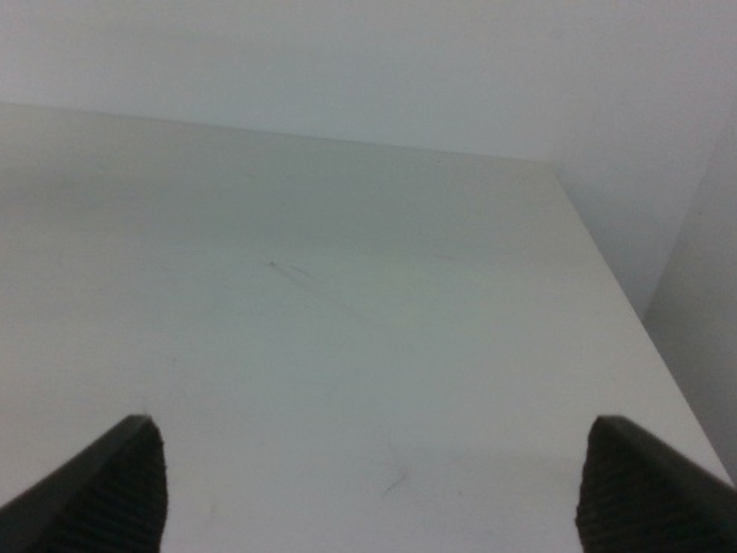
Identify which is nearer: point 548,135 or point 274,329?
point 274,329

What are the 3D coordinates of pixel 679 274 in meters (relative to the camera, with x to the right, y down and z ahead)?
(0.308, -0.002, 0.705)

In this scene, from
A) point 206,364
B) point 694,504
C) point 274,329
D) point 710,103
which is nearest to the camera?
point 694,504

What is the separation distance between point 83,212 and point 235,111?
204 millimetres

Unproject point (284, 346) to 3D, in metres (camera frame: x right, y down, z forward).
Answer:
(-0.047, 0.039, 0.388)

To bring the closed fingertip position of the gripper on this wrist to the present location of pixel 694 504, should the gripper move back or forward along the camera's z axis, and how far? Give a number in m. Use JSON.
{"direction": "back", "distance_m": 0.031}

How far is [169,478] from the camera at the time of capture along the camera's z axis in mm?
301

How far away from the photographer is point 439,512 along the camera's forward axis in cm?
30.5

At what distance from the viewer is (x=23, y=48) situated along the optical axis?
597 mm

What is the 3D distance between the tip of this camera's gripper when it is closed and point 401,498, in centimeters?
20.2

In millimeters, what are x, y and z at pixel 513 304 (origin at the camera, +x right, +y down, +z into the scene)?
(95, 19, 458)

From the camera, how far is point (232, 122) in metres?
0.643

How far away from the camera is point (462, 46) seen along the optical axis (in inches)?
24.18

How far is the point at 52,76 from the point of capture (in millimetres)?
611

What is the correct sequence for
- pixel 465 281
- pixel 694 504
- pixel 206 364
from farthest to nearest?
1. pixel 465 281
2. pixel 206 364
3. pixel 694 504

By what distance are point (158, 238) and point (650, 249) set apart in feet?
1.679

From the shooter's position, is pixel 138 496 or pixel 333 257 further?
pixel 333 257

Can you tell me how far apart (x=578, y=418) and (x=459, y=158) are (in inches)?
13.51

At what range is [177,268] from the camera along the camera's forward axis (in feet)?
1.438

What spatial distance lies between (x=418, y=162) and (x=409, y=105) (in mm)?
53

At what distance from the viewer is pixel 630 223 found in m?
0.719

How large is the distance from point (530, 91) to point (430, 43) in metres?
0.103

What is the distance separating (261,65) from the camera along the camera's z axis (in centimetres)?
61.5

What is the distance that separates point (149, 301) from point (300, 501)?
16.7 cm

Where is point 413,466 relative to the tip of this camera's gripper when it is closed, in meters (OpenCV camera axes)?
(0.019, 0.057, 0.207)

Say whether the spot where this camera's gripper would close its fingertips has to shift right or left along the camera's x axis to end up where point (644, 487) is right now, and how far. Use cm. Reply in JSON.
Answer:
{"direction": "right", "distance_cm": 3.6}

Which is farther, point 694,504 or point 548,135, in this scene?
point 548,135
